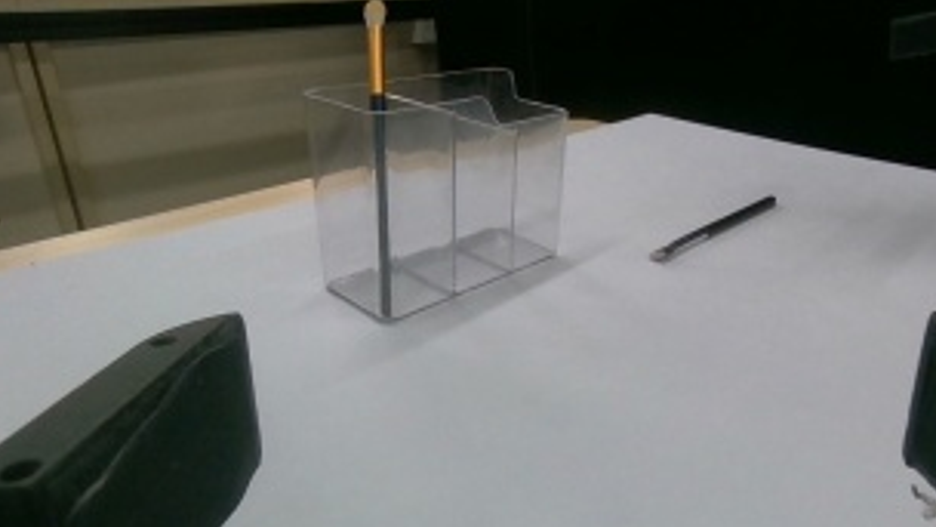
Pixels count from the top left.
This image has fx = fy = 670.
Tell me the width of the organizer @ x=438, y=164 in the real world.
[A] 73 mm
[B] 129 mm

[B]

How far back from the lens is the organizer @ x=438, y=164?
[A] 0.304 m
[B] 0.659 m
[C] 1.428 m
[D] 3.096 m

[A]

